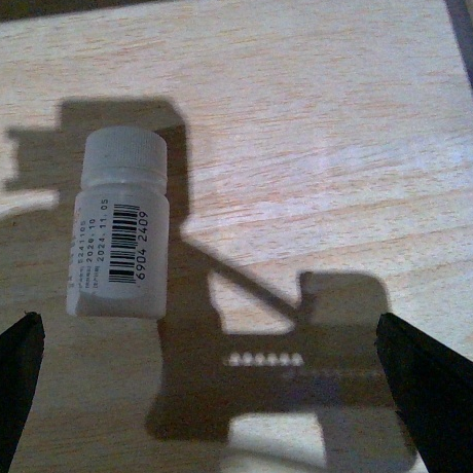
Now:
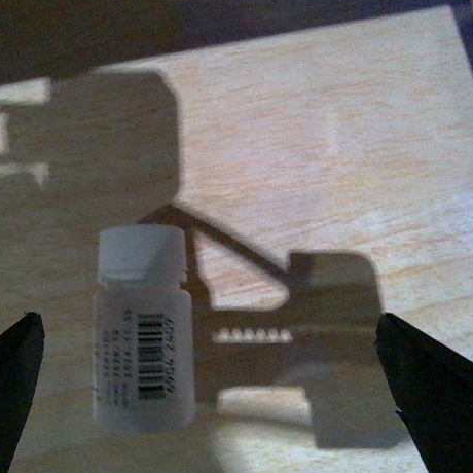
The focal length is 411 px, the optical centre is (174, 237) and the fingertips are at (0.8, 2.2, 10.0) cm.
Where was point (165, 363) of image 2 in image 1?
[137, 251]
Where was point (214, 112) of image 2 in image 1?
[205, 50]
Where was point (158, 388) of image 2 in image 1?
[129, 273]
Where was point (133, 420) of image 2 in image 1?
[101, 301]
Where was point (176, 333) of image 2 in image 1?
[150, 227]
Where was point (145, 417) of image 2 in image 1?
[113, 300]
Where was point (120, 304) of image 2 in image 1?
[98, 196]
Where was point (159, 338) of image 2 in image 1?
[133, 228]
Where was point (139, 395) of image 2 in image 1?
[109, 277]
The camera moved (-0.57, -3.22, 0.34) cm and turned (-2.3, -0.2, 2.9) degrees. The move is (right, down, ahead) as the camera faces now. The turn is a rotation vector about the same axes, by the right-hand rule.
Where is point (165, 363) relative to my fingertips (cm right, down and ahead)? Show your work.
Same point in image 1: (137, 251)
Lens distortion: small
Corrected for the turn = (137, 251) rotated by (2.3, 0.2, -2.9) degrees = (139, 236)
Parallax in y = 236 − 363 = -127 px
Pixels from centre = 236 − 237 = -1 px
Depth = (focal length × move down − pixels from centre × move ahead) ÷ parallax = (411 × (-3.22) − (-1) × 0.34) ÷ (-127) = (-1323.42 − (-0.34)) ÷ (-127) = -1323.08 ÷ (-127) = 10.4 cm
Right of the camera = (x − centre x) × depth ÷ focal length = (165 − 174) × 10.4 ÷ 411 = -0.2 cm
Down from the camera = (y − centre y) × depth ÷ focal length = (363 − 237) × 10.4 ÷ 411 = 3.2 cm
From the fingertips = (right, down, depth) − fingertips = (-0.2, 3.2, 10.4) − (0.8, 2.2, 10.0) = (-1.0, 1.0, 0.4) cm
Between the fingers? maybe
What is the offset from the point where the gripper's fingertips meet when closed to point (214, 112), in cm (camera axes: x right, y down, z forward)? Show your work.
Same point in image 1: (205, 50)
Lens distortion: small
Corrected for the turn = (205, 50) rotated by (2.3, 0.2, -2.9) degrees = (197, 28)
Parallax in y = 28 − 112 = -84 px
Pixels from centre = 28 − 237 = -209 px
Depth = (focal length × move down − pixels from centre × move ahead) ÷ parallax = (411 × (-3.22) − (-209) × 0.34) ÷ (-84) = (-1323.42 − (-71.06)) ÷ (-84) = -1252.36 ÷ (-84) = 14.9 cm
Right of the camera = (x − centre x) × depth ÷ focal length = (214 − 174) × 14.9 ÷ 411 = 1.5 cm
Down from the camera = (y − centre y) × depth ÷ focal length = (112 − 237) × 14.9 ÷ 411 = -4.5 cm
From the fingertips = (right, down, depth) − fingertips = (1.5, -4.5, 14.9) − (0.8, 2.2, 10.0) = (0.7, -6.7, 4.9) cm
Between the fingers? no
